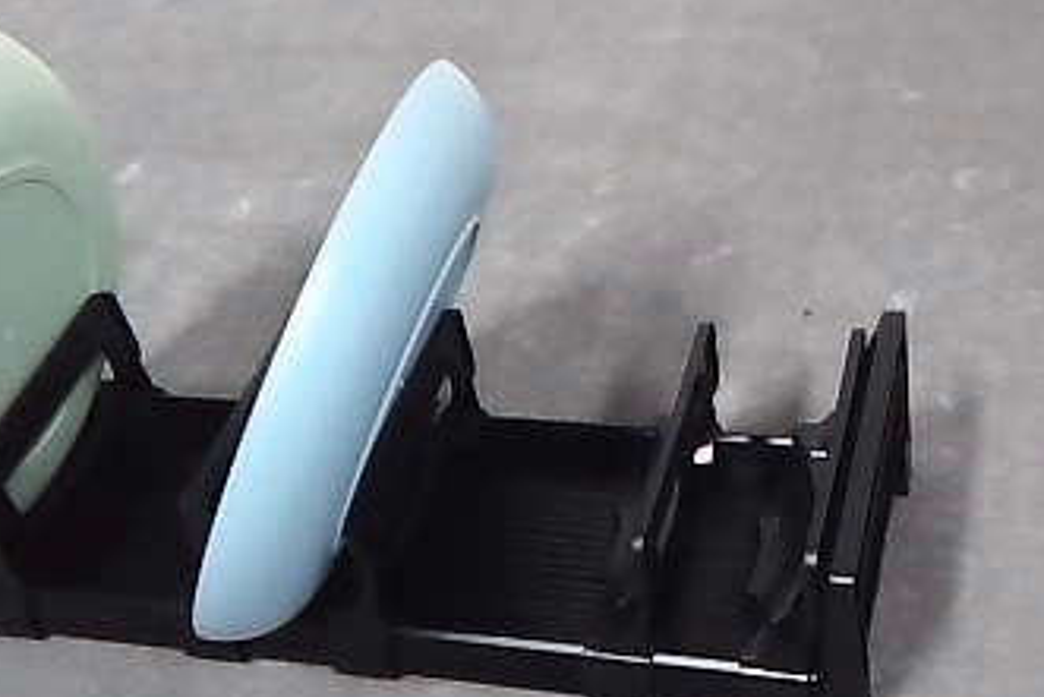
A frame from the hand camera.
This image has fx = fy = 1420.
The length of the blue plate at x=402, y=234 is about 178 millimetres.
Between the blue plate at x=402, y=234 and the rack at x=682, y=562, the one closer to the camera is the blue plate.
